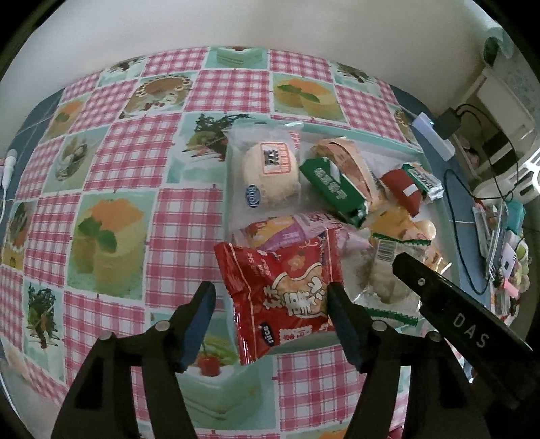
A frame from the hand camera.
### Report the depth value at point (242, 122). (Unit: centimetres)
19.9

### i need the depth for point (400, 315)
(Unit: centimetres)
15.0

### Tell me the distance between the camera and point (114, 239). (Unit: centimetres)
17.1

### What distance separates point (127, 116) from the camera, in centimetres?
22.2

